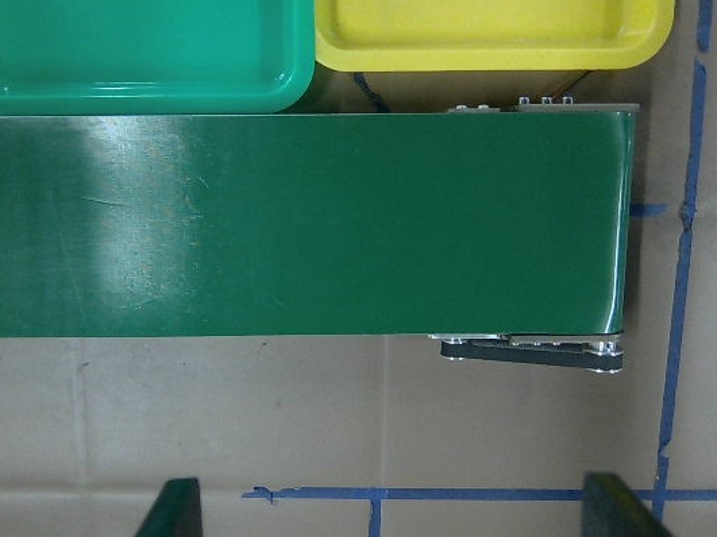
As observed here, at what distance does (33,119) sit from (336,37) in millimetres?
216

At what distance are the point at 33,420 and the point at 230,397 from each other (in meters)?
0.17

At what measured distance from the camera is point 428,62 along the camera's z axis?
17.39 inches

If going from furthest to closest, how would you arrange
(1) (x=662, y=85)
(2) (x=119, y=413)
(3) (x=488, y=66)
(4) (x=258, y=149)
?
(2) (x=119, y=413) > (1) (x=662, y=85) > (3) (x=488, y=66) > (4) (x=258, y=149)

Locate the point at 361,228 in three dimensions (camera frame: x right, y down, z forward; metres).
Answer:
(0.002, -0.027, 0.415)

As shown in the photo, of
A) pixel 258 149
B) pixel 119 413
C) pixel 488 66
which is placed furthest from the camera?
pixel 119 413

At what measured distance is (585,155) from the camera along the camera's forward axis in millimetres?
410

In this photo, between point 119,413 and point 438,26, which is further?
point 119,413

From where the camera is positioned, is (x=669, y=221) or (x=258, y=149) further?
(x=669, y=221)

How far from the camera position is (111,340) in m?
0.50

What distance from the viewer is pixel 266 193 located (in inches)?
16.13

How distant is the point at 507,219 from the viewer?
0.42 meters

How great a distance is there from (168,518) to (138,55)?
16.34 inches

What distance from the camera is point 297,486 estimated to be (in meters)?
0.53

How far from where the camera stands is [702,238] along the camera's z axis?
0.49m

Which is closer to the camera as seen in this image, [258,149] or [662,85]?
[258,149]

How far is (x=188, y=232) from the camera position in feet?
1.36

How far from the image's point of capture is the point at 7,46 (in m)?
0.46

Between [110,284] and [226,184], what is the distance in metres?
0.10

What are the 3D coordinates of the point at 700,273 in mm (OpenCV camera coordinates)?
(271, 4, 500)

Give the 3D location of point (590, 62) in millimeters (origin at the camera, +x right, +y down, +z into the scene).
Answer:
(165, -147, 444)

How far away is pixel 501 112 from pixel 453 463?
291 millimetres

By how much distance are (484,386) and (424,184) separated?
19.3 cm
